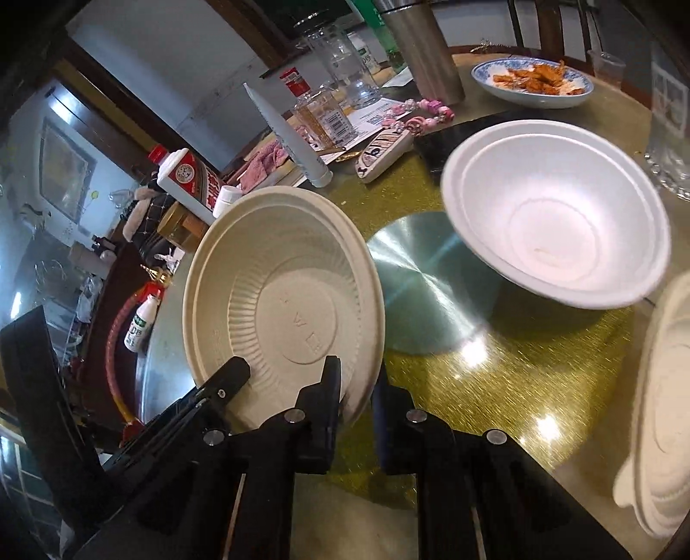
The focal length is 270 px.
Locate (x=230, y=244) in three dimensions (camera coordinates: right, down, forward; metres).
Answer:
(-0.083, -0.035, 0.165)

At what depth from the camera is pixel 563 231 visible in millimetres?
143

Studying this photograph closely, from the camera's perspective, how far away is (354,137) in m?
0.325

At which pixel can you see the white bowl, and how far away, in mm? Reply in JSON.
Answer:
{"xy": [556, 233], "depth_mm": 146}

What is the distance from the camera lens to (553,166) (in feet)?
0.461

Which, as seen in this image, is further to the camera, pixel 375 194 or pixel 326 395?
pixel 375 194

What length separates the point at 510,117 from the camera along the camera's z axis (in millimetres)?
204

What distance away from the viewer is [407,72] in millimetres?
345

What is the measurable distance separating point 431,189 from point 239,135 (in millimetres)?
1737

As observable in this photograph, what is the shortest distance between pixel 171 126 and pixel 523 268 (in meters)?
2.126

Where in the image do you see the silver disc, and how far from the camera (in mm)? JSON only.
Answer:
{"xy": [427, 293], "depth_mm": 182}

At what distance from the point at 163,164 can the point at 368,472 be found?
0.480 metres

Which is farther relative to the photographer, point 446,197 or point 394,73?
point 394,73

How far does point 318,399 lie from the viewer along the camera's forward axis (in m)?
0.093

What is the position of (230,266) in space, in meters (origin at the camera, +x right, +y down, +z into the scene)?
(-0.085, -0.021, 0.172)

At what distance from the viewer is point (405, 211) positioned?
22.9cm

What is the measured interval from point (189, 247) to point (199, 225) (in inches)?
1.68

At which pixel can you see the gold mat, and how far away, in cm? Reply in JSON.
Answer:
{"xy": [496, 388], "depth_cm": 13.7}

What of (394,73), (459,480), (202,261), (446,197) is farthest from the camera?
(394,73)

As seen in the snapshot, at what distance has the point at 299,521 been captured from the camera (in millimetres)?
158
